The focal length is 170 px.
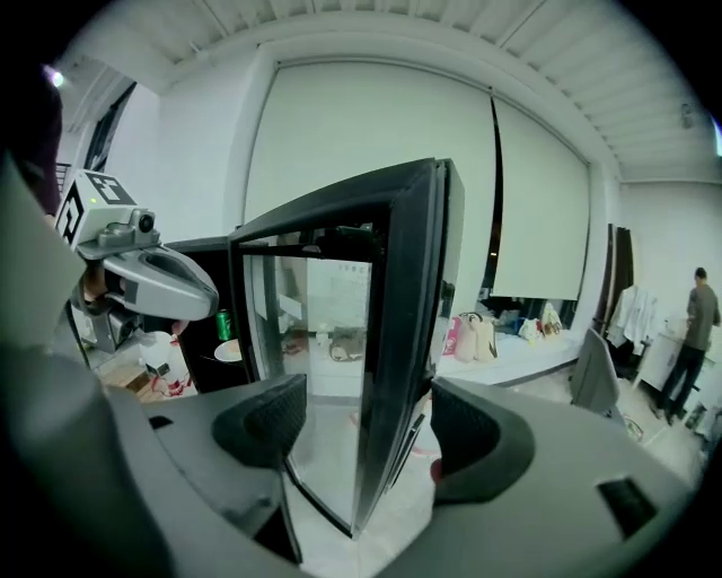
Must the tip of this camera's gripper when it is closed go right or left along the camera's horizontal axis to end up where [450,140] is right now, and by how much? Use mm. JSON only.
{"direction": "right", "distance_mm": 603}

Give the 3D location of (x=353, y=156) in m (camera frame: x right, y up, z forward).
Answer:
(-0.069, 0.824, 0.890)

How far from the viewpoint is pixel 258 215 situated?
91.3 centimetres

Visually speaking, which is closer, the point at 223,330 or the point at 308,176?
the point at 223,330

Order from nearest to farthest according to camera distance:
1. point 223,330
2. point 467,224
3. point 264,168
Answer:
point 223,330 → point 264,168 → point 467,224

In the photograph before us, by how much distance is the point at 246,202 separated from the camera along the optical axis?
886 mm

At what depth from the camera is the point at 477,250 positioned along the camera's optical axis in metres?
1.12

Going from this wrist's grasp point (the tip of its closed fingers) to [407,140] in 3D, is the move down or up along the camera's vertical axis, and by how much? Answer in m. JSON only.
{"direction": "up", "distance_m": 1.025}

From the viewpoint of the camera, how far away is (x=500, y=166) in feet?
3.02

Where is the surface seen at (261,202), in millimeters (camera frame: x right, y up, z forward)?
(-649, 548, 902)

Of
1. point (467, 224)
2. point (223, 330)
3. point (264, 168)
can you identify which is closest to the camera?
point (223, 330)

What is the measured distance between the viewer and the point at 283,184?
892 millimetres

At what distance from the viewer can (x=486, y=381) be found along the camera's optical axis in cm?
92.6

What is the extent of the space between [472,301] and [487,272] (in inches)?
10.48

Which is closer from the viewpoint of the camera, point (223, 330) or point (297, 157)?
point (223, 330)

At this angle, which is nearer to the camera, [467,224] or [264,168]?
[264,168]

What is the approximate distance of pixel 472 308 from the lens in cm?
125.3

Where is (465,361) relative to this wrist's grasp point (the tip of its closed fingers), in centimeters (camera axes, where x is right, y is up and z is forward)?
(69.1, -43.5, 90.6)

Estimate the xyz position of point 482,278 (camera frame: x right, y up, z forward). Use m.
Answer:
(0.927, 0.094, 1.189)

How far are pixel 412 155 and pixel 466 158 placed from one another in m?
0.42

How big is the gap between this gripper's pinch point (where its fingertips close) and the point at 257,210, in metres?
1.18

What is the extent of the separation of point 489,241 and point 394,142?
3.204 feet

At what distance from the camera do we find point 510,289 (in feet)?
3.76

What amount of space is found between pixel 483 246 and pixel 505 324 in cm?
97.2

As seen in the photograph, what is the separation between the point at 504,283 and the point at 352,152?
1455 millimetres

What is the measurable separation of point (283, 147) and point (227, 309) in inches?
40.08

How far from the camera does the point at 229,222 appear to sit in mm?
803
